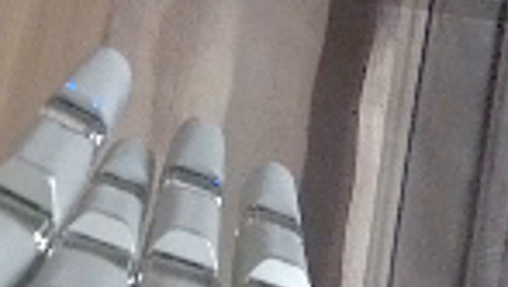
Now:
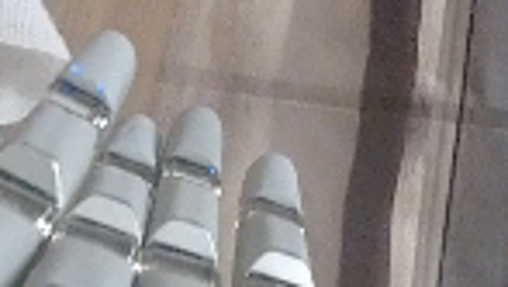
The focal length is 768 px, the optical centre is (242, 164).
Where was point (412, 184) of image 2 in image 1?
[381, 73]
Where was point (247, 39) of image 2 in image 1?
out of view
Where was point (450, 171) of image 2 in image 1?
[420, 60]
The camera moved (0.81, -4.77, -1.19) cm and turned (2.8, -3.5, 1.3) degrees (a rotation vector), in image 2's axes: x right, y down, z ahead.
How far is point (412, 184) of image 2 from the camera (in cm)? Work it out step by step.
Same point in image 1: (381, 73)
Lens distortion: small, but non-square pixels can throw off triangulation
Depth by eye ~ 52.9 cm
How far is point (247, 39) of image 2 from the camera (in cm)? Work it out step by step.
Same point in image 1: out of view, so can't triangulate
Depth by eye ~ 54.9 cm
